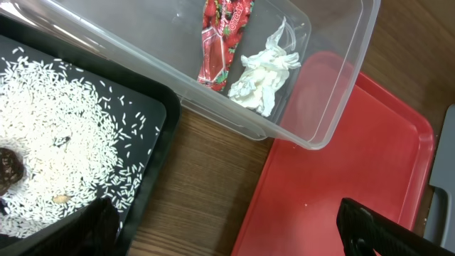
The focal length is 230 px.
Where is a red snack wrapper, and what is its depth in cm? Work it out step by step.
Pixel: (226, 13)
Endpoints: (202, 34), (236, 46)
Span in pixels = sqrt((236 - 202)**2 + (46 - 34)**2) = 36 px
Real span ~ 4.0 cm
Distance = focal length * real span / span in pixels = 230 * 4.0 / 36 = 25.6 cm
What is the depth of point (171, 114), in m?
0.248
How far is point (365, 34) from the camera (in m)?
0.222
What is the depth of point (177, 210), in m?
0.261
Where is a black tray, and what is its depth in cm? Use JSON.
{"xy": [35, 39], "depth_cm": 19.5}
